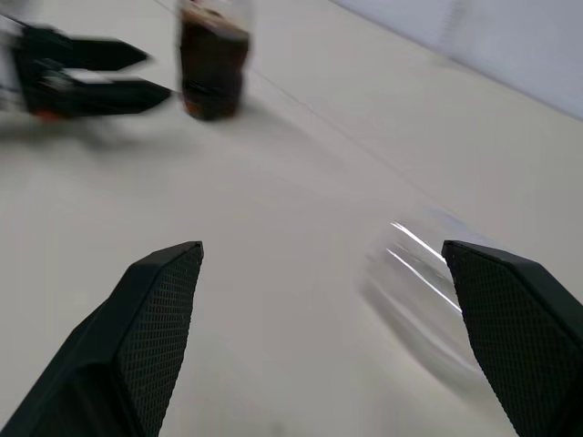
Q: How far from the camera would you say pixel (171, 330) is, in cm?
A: Around 7.7 centimeters
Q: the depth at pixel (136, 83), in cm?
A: Around 28.8 centimeters
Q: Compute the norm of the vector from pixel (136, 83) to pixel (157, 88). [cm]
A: Around 1.8 centimeters
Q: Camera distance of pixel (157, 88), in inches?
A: Around 11.9 inches
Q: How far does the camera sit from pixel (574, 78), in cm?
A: Around 52.3 centimeters
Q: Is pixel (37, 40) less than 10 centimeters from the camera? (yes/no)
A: No
